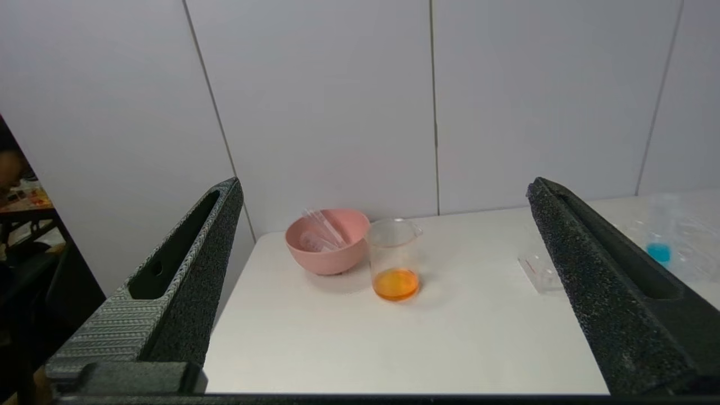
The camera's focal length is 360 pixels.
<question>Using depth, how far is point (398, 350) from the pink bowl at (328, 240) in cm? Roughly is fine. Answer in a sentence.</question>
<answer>The straight-line distance between point (398, 350) and the pink bowl at (328, 240) is 27 cm.</answer>
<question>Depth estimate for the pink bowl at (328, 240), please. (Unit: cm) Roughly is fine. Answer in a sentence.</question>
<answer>From the viewpoint of this photo, the pink bowl at (328, 240) is 69 cm away.</answer>
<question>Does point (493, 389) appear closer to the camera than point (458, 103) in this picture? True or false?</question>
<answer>True.</answer>
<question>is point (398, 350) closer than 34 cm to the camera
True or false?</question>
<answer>False.</answer>
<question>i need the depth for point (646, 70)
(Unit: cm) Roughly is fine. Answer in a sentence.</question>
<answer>The z-distance from the camera to point (646, 70) is 62 cm.</answer>
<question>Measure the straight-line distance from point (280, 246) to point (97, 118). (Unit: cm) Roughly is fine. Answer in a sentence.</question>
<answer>In the real scene, point (280, 246) and point (97, 118) are separated by 42 cm, point to point.</answer>
